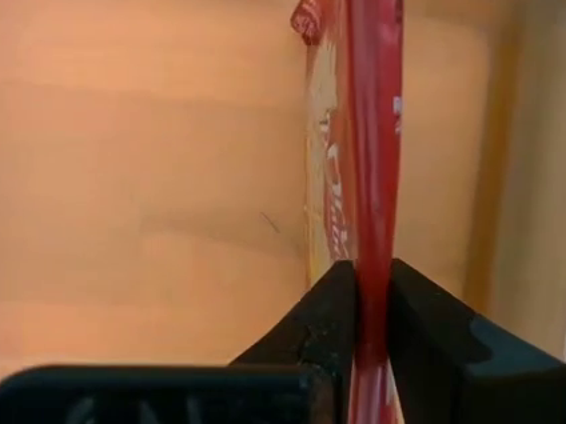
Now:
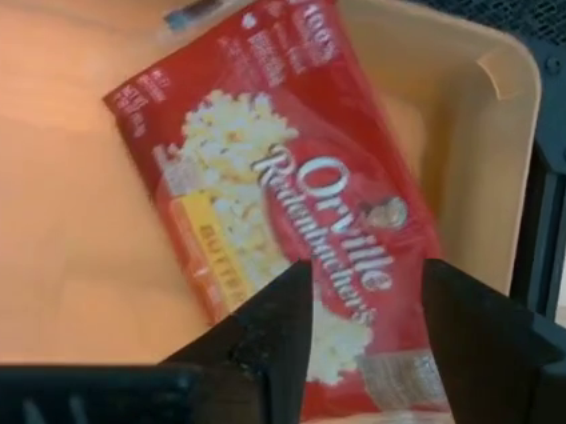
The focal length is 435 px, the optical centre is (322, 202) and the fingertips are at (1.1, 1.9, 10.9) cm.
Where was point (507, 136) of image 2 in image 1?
out of view
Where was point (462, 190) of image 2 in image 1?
[533, 117]
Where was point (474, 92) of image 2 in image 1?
[543, 2]
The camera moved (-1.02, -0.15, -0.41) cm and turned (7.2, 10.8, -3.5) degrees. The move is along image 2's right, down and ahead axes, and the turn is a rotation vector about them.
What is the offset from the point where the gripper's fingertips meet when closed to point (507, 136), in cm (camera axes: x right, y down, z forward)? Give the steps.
In image 1: out of view, so can't triangulate
Estimated depth ~ 17.0 cm
Right of the camera = (x - centre x) * depth / focal length = (507 - 322) * 17.0 / 435 = 7.2 cm
Down from the camera = (y - centre y) * depth / focal length = (136 - 202) * 17.0 / 435 = -2.6 cm
From the fingertips = (right, down, depth) - fingertips = (7.2, -2.6, 17.0) - (1.1, 1.9, 10.9) = (6.1, -4.5, 6.1) cm
Would the fingertips close on that exact spot? no
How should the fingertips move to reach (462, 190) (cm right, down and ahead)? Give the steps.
In image 1: (533, 117)
Lens distortion: small
Without the rotation = (533, 117) rotated by (-7.2, -10.8, 3.5) degrees = (440, 186)
Disparity in x = 440 - 462 = -22 px
Pixels from centre = 440 - 322 = 118 px
Depth = (focal length * move right - pixels from centre * move ahead) / disparity = (435 * (-1.02) - 118 * (-0.41)) / (-22) = (-443.7 - (-48.38)) / (-22) = -395.32 / (-22) = 18.0 cm
Right of the camera = (x - centre x) * depth / focal length = (462 - 322) * 18.0 / 435 = 5.8 cm
Down from the camera = (y - centre y) * depth / focal length = (190 - 202) * 18.0 / 435 = -0.5 cm
From the fingertips = (right, down, depth) - fingertips = (5.8, -0.5, 18.0) - (1.1, 1.9, 10.9) = (4.7, -2.4, 7.1) cm
Would the fingertips close on that exact spot? no
